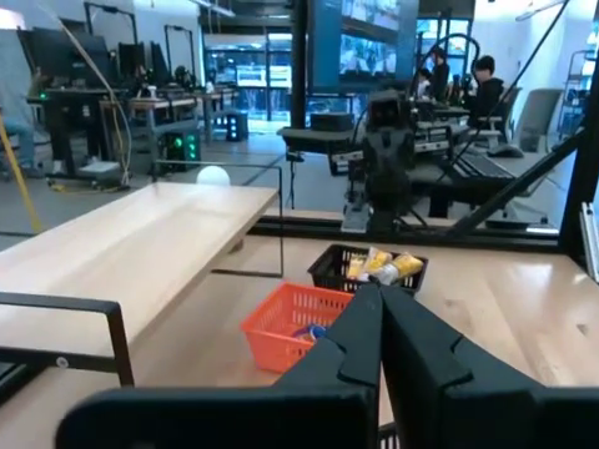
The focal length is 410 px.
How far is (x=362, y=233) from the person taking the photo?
0.806 metres

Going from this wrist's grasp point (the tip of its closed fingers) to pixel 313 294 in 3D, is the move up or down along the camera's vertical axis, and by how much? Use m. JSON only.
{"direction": "down", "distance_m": 0.070}

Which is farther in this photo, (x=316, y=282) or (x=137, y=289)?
(x=316, y=282)

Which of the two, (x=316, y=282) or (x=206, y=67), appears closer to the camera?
(x=316, y=282)

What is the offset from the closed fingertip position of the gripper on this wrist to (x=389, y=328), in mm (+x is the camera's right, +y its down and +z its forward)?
(-2, 2, -25)

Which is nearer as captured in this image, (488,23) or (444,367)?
(444,367)

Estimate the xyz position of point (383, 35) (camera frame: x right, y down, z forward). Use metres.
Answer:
(0.298, -0.666, 1.402)

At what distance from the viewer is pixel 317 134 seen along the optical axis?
1.279m

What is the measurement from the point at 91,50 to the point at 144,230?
4.033 m

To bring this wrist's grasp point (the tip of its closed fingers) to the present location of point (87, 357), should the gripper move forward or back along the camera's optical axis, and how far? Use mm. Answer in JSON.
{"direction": "forward", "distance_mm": 147}

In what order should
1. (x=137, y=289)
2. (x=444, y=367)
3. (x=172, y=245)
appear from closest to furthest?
(x=444, y=367) < (x=137, y=289) < (x=172, y=245)

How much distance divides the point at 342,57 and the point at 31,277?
1099 mm

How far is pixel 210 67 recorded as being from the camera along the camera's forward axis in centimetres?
429.5

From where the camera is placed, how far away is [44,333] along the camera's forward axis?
27.5 cm

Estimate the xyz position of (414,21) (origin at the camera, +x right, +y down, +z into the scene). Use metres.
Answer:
(0.462, -0.810, 1.575)

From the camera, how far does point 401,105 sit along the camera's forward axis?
23.33 inches

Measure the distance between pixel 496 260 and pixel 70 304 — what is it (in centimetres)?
68.9

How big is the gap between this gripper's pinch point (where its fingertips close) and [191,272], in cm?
27.5

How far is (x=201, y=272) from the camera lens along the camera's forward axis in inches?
14.47

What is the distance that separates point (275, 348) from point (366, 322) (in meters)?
0.369

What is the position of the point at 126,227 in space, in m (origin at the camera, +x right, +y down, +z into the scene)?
(-0.188, 0.004, 0.462)

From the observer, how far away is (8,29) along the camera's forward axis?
3.668m

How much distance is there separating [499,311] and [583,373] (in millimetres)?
139

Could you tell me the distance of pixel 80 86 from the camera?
378.8 centimetres

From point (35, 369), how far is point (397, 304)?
0.501 metres

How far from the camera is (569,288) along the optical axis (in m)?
0.614

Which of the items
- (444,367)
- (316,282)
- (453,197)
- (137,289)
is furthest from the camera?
(453,197)
